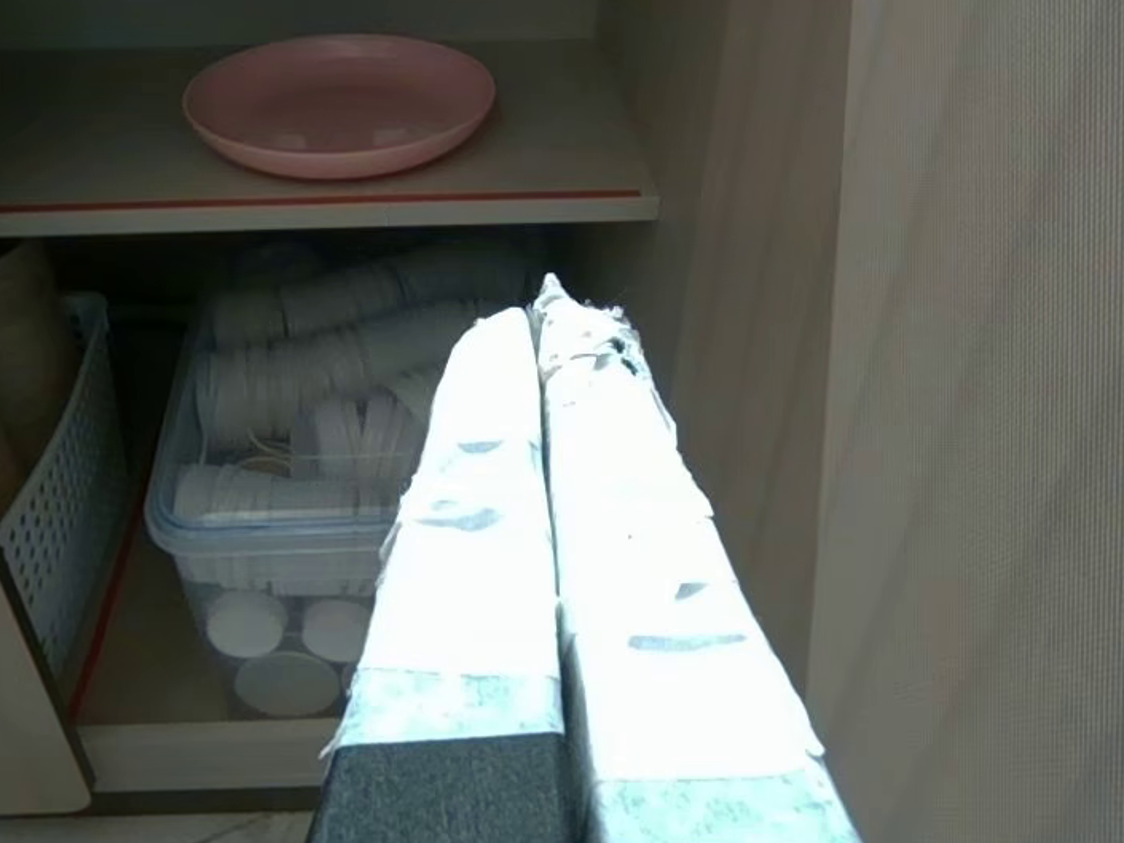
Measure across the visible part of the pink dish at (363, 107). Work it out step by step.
Actual span ≈ 19.4 cm
Edges: (184, 107), (490, 107)
Span in pixels = 490 − 184 = 306 px
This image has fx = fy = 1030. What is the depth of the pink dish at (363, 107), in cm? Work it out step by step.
Depth = focal length × actual span ÷ span in pixels = 1030 × 19.4 ÷ 306 = 65.3 cm
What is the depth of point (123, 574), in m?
0.943
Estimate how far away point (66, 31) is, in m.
0.790
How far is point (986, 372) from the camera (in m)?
0.289
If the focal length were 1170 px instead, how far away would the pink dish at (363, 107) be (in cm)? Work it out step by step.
Depth = focal length × actual span ÷ span in pixels = 1170 × 19.4 ÷ 306 = 74.2 cm
